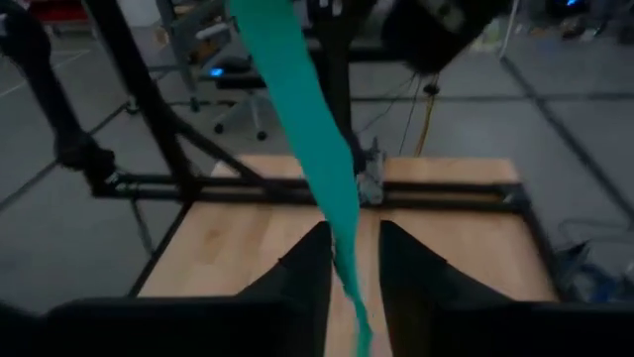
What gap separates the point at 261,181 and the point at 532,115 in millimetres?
2354

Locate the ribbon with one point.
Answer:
(318, 158)

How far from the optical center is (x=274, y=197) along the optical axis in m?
0.724

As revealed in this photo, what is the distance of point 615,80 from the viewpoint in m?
2.555

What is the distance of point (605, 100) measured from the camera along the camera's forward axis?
2348 millimetres

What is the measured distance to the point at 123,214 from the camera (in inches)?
73.02

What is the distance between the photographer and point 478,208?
2.158 ft

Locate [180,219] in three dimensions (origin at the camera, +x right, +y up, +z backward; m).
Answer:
(-0.317, -0.090, -0.729)

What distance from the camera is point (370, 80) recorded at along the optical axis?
292.4cm

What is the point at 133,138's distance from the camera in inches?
98.64

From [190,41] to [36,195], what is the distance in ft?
5.142

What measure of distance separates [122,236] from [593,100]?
10.874 feet

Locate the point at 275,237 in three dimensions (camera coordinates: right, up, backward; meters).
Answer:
(-0.090, -0.119, -0.665)

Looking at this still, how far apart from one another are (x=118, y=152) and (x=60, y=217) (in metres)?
0.660

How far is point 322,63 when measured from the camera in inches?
21.58

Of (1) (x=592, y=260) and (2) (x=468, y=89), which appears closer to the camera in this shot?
(1) (x=592, y=260)

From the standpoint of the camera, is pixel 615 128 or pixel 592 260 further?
pixel 615 128

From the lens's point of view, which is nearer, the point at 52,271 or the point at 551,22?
the point at 52,271
